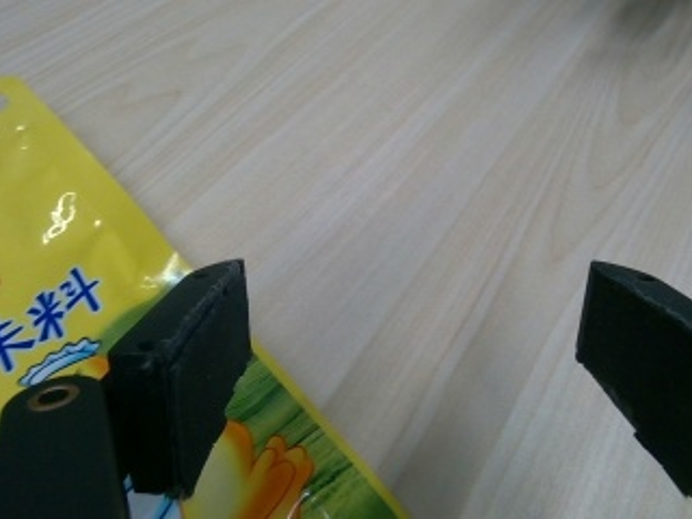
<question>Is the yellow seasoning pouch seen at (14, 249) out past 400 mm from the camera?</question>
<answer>No</answer>
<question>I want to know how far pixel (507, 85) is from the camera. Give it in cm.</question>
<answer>Approx. 20.9 cm</answer>
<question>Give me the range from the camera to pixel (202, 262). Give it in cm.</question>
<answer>Approx. 16.3 cm</answer>
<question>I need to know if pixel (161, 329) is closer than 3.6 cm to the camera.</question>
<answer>No</answer>
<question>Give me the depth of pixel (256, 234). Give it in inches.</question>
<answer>Approx. 6.6 in</answer>
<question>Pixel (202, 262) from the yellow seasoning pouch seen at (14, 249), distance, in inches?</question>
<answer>Approx. 2.1 in</answer>
